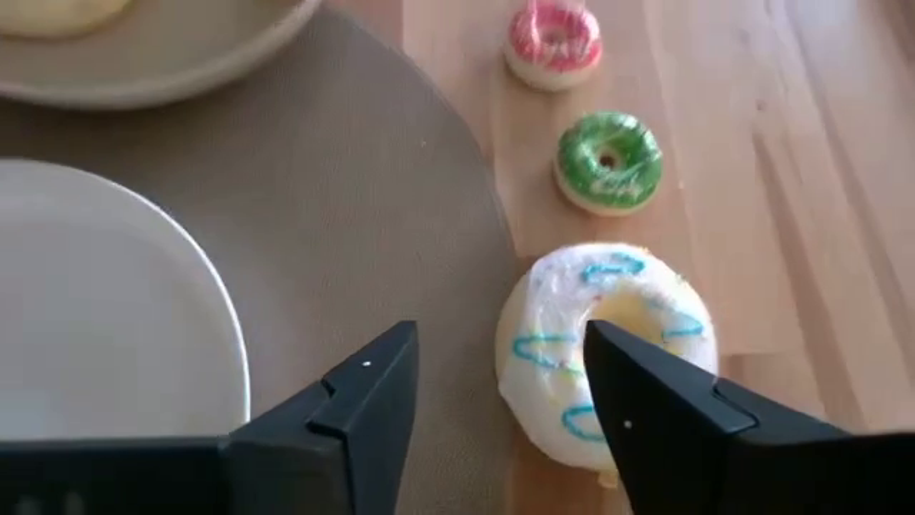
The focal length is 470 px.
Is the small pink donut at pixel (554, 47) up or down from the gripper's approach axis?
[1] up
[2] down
[1]
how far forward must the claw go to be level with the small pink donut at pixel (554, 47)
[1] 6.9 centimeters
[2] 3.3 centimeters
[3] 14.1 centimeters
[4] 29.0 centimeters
[3]
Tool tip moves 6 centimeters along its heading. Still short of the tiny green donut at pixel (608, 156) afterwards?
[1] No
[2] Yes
[2]
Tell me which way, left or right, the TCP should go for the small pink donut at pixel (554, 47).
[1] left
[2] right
[2]
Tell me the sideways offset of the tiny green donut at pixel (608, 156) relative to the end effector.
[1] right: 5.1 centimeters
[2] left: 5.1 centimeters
[1]
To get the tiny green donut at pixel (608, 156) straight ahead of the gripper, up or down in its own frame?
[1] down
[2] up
[2]
